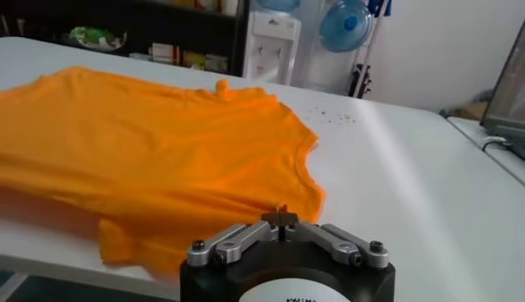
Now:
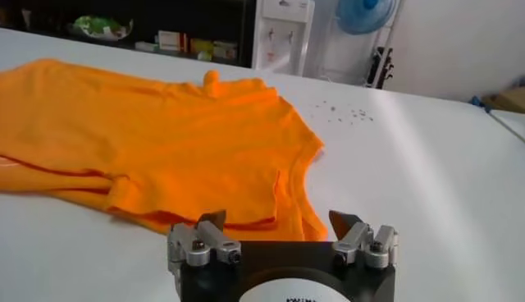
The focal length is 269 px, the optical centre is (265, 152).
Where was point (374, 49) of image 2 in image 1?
[354, 66]
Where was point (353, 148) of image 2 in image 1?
[341, 142]
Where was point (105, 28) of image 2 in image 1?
[101, 38]
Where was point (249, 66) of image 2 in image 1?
[240, 78]
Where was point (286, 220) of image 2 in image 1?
[296, 188]
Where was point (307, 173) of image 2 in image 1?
[307, 158]
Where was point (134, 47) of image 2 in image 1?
[128, 57]
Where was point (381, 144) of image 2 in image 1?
[363, 140]
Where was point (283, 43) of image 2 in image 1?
[272, 58]
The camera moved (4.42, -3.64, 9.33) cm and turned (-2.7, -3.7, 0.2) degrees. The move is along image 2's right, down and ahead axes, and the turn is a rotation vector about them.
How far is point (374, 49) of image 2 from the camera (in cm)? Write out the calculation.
Match in image 1: (354, 66)
Lens distortion: small
Without the rotation = (354, 66) rotated by (2.7, 3.7, -0.2) degrees = (375, 49)
Parallax in x = 375 - 374 = 1 px, too small to triangulate
Depth by eye ~ 174.5 cm
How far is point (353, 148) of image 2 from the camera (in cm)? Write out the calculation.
Match in image 1: (341, 142)
Lens distortion: small
Without the rotation = (341, 142) rotated by (2.7, 3.7, -0.2) degrees = (360, 129)
Parallax in y = 129 - 148 = -19 px
Pixels from centre = 129 - 152 = -23 px
Depth = (focal length * move down - pixels from centre * move ahead) / parallax = (269 * (-3.64) - (-23) * 9.33) / (-19) = (-979.16 - (-214.59)) / (-19) = -764.57 / (-19) = 40.2 cm
